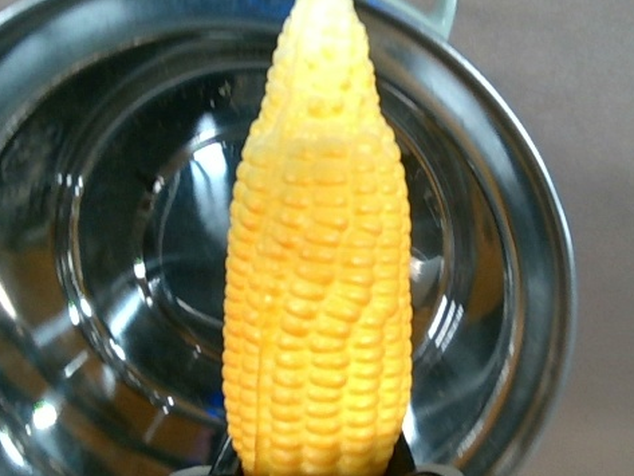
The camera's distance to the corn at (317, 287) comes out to 0.110 m.
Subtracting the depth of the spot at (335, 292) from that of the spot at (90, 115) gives 0.103 m.
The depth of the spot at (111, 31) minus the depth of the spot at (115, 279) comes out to -0.120 m.
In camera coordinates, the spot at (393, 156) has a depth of 0.113 m.
